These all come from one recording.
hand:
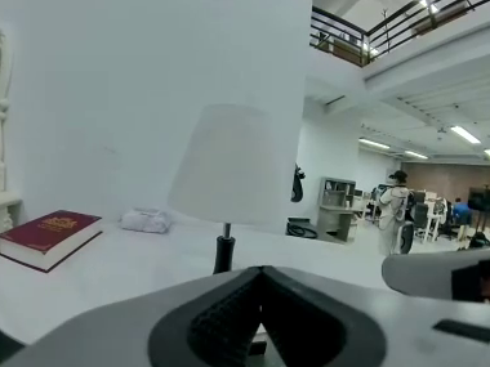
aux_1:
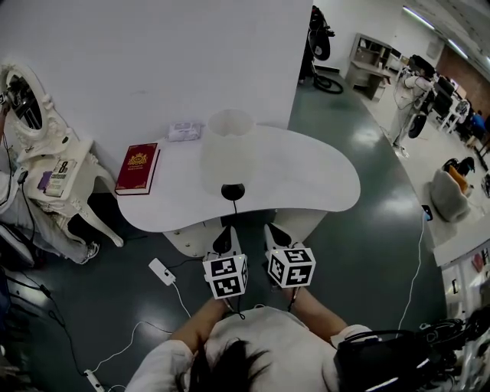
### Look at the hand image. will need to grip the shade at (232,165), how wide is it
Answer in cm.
14.6 cm

